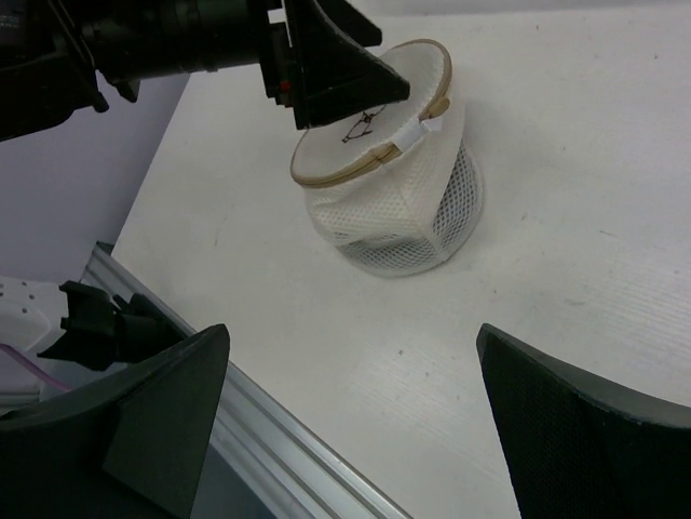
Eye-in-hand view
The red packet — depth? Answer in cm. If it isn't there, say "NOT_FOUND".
NOT_FOUND
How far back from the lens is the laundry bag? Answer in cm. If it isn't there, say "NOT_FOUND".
32.8 cm.
